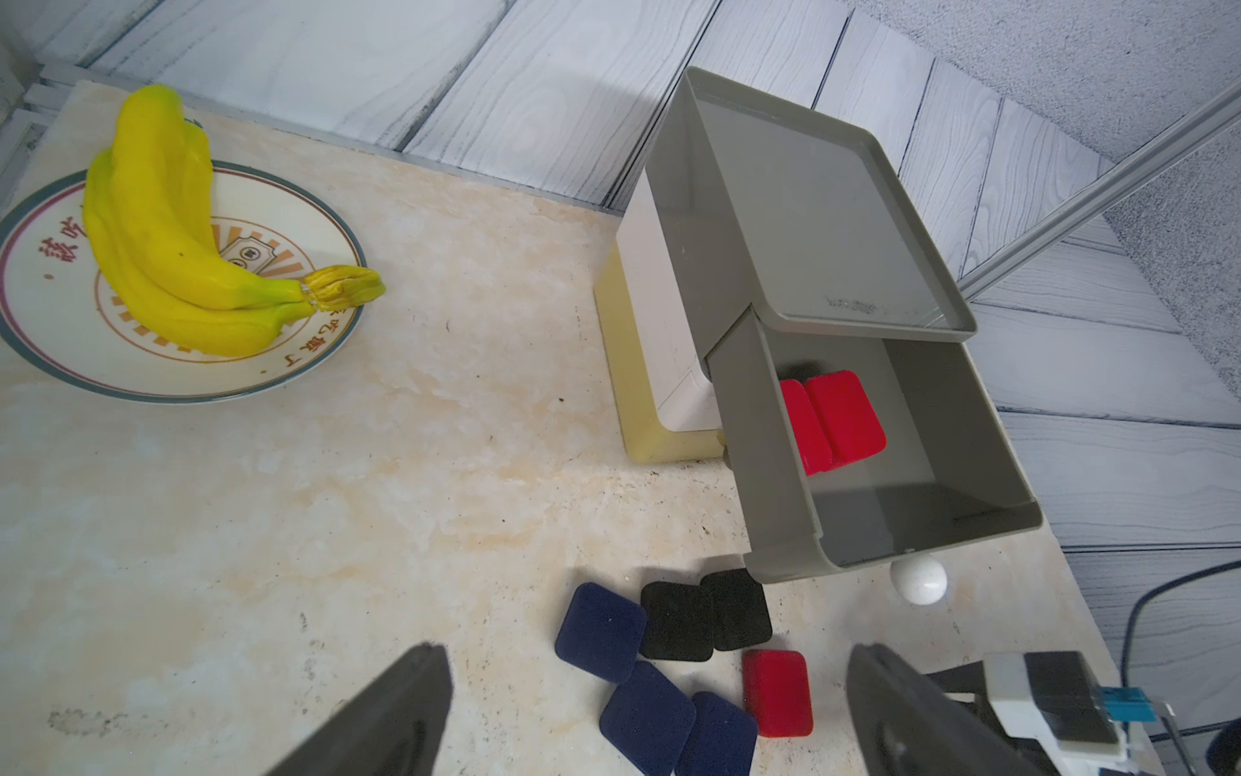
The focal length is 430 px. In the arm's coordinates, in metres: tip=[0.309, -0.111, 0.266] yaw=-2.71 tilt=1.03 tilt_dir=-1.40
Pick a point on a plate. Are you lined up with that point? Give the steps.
Plate: at (127, 359)
Where the gripper would land if lowered vertically: (488, 661)
Error right in the picture ~ -0.251 m
Error up in the picture ~ 0.161 m
Picture right, in the arm's axes = (cos(yaw), sin(yaw)) = (cos(-2.71), sin(-2.71)) = (-0.908, -0.418)
Picture up, in the arm's axes = (-sin(yaw), cos(yaw)) = (0.418, -0.908)
Move = error right * picture right + error up * picture up = -0.251 * (-0.908, -0.418) + 0.161 * (0.418, -0.908) = (0.295, -0.041) m
Target = tip + move = (0.309, -0.111) + (0.295, -0.041) = (0.604, -0.152) m
Length of the move = sqrt(0.295**2 + (-0.041)**2) = 0.298 m
Lined up (within 0.02 m)? 0.298 >= 0.02, so no
